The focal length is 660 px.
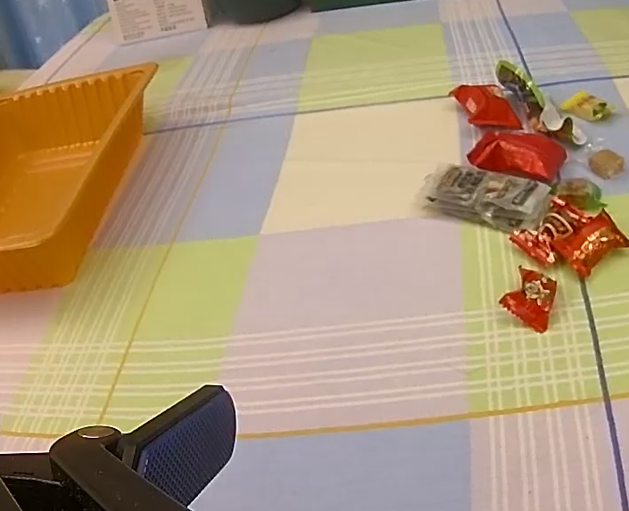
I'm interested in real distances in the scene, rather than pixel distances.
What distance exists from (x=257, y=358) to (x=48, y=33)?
1.36 m

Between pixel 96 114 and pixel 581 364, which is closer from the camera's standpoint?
pixel 581 364

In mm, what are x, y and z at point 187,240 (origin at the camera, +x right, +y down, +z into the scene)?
(-97, -11, 502)

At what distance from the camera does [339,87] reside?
635 millimetres

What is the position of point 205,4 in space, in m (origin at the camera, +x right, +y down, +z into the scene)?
(-0.154, -0.325, 0.831)

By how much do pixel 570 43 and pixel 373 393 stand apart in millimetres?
453

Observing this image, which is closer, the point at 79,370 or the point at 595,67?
the point at 79,370

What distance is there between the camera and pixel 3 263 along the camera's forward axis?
0.46 m

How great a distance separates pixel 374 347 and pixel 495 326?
0.233ft

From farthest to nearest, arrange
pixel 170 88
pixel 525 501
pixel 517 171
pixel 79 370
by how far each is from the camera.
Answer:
1. pixel 170 88
2. pixel 517 171
3. pixel 79 370
4. pixel 525 501

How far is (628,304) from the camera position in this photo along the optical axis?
14.12 inches

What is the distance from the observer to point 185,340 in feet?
1.38

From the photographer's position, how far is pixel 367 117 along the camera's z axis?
1.912 feet

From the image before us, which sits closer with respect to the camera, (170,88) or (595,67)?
(595,67)

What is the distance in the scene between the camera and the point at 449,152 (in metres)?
0.52

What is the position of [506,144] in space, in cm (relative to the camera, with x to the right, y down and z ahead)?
(13.5, -7.9, 45.7)

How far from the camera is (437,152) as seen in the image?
20.46 inches

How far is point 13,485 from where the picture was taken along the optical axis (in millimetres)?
86

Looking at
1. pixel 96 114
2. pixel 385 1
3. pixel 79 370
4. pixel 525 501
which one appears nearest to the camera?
pixel 525 501

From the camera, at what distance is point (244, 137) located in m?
0.60

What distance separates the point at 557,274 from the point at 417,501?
0.17 m

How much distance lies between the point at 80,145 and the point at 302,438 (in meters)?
0.44

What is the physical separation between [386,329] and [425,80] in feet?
1.02
